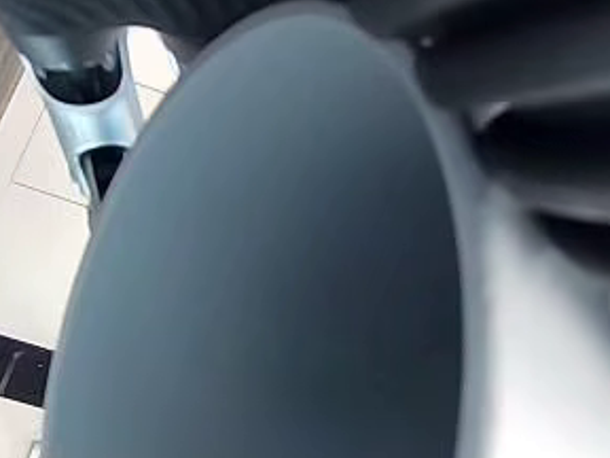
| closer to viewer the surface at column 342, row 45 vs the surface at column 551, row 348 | the surface at column 551, row 348 |
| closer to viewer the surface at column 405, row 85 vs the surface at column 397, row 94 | the surface at column 405, row 85 |
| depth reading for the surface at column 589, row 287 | 63 mm |
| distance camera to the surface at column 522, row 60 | 55 mm |
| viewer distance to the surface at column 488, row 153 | 63 mm |
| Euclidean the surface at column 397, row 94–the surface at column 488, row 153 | 31 mm |
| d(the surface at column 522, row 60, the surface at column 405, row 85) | 18 mm |
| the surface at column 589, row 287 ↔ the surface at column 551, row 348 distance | 8 mm |
